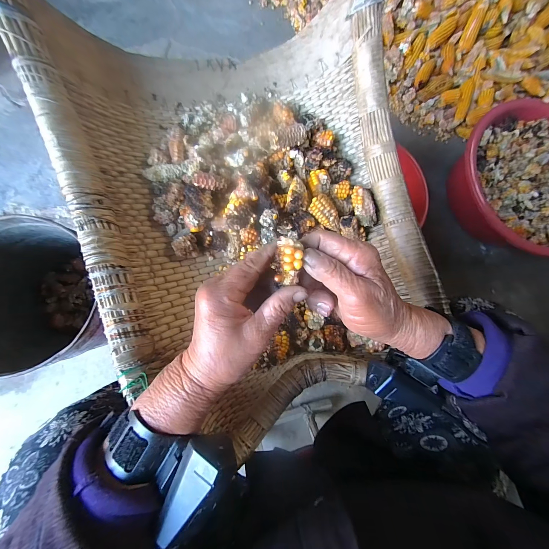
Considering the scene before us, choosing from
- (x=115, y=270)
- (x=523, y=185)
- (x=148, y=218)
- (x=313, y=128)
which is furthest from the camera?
(x=523, y=185)

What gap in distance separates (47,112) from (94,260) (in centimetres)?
15.6

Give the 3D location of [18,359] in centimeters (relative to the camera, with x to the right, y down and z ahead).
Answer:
(-43.3, 14.4, 42.5)

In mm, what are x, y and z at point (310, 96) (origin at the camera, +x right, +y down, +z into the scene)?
(56, -274, 388)

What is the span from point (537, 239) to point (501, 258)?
126 millimetres

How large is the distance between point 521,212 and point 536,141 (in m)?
0.204

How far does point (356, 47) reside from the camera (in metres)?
0.343

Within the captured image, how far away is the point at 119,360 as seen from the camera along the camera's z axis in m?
0.249

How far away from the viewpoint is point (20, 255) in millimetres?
497

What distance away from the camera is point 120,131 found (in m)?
0.333

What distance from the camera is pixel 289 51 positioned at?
0.392 m

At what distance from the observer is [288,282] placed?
0.201 m

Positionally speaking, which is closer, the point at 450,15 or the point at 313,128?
the point at 313,128

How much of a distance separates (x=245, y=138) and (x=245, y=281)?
26.2 cm

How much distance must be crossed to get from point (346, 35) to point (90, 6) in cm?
88.3

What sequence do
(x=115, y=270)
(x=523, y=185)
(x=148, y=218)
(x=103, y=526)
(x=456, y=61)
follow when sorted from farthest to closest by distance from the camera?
1. (x=456, y=61)
2. (x=523, y=185)
3. (x=148, y=218)
4. (x=115, y=270)
5. (x=103, y=526)

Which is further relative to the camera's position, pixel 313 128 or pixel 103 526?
pixel 313 128

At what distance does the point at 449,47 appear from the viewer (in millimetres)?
858

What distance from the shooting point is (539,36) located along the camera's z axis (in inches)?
35.08

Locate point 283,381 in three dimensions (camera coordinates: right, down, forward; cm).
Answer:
(1.0, 11.9, 28.0)

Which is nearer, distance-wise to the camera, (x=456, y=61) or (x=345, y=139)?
(x=345, y=139)

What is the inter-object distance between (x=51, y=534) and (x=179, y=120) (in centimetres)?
43.7

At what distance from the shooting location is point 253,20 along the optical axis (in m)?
0.816
